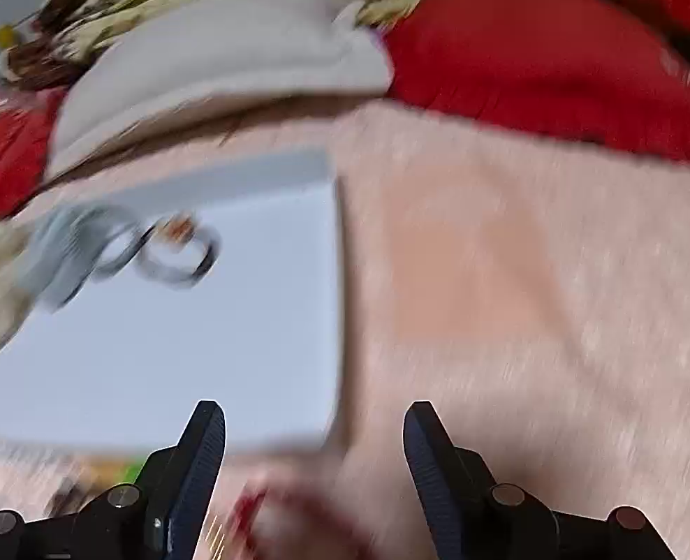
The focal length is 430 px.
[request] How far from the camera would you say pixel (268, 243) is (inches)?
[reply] Approximately 11.0 inches.
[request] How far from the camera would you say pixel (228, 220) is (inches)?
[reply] Approximately 11.8 inches.
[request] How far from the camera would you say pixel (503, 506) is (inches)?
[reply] Approximately 2.9 inches.
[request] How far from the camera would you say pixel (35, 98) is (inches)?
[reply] Approximately 27.3 inches.
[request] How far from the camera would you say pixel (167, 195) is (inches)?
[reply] Approximately 12.2 inches.
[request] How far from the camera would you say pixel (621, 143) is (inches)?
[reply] Approximately 11.3 inches.
